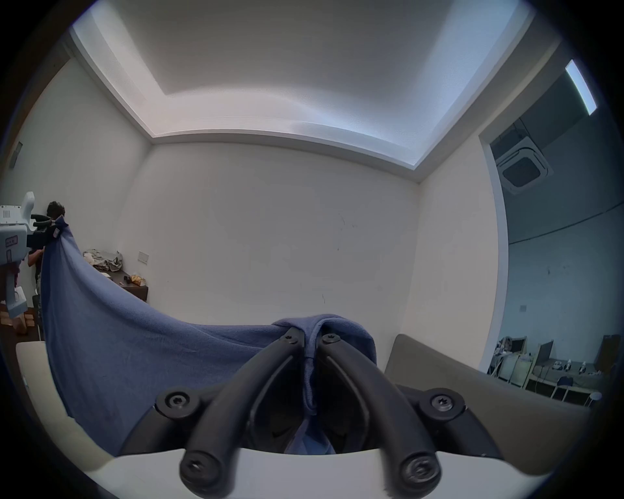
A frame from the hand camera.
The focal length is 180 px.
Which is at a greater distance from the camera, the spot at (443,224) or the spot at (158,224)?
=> The spot at (158,224)
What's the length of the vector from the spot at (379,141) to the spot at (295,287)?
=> ~1.51 meters
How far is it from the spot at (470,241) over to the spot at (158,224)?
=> ~2.50 meters
